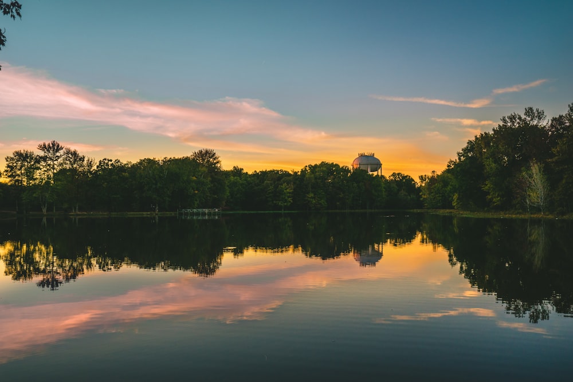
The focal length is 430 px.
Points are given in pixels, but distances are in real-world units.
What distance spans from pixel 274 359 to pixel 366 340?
7.96 ft

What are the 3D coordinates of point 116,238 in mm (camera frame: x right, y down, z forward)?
(-14708, 4117, 37000)

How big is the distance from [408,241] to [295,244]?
9.58 meters

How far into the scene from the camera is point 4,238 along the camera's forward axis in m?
38.4

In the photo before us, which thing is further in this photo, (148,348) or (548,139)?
(548,139)

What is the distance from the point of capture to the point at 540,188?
2672 inches

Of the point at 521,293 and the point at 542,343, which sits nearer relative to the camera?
the point at 542,343

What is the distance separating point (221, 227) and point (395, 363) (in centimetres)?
4788

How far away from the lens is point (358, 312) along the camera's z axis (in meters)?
12.4

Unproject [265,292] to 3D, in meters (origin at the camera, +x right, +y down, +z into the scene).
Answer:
(-0.78, 3.66, 15.42)

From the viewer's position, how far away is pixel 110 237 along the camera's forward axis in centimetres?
3822

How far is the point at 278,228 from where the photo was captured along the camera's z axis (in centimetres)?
5300

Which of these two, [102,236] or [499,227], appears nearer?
[102,236]

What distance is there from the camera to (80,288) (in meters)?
16.4

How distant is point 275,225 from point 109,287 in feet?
143

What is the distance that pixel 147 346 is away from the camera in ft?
31.8

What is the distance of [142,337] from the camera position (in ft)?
34.1

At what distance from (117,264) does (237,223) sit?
42.6m

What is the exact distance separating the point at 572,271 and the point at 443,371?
1511 centimetres

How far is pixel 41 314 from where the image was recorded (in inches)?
494

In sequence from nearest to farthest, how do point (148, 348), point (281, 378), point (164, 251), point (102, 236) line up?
point (281, 378), point (148, 348), point (164, 251), point (102, 236)

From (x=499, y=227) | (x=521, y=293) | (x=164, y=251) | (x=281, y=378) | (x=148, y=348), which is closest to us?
(x=281, y=378)

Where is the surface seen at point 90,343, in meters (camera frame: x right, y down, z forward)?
(-4.57, 3.56, 9.95)
